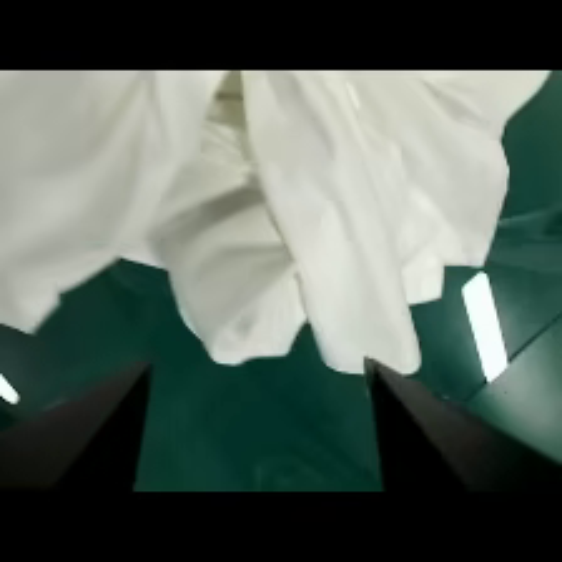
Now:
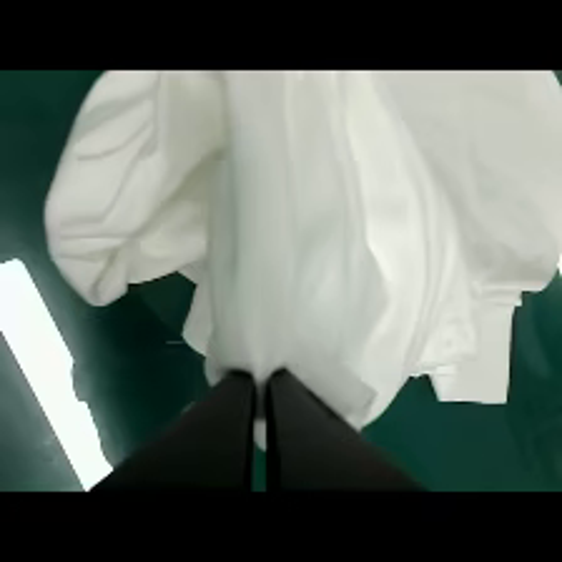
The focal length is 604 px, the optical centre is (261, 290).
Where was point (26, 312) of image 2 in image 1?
out of view
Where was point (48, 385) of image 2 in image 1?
out of view
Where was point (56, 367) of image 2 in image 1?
out of view
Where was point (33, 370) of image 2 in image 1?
out of view
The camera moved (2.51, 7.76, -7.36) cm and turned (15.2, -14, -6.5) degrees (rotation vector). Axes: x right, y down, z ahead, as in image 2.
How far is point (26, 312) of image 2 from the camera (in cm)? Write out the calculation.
In image 1: out of view, so can't triangulate
Depth by eye ≈ 34.0 cm
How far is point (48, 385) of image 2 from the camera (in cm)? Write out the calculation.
In image 1: out of view, so can't triangulate
Depth by eye ≈ 34.2 cm
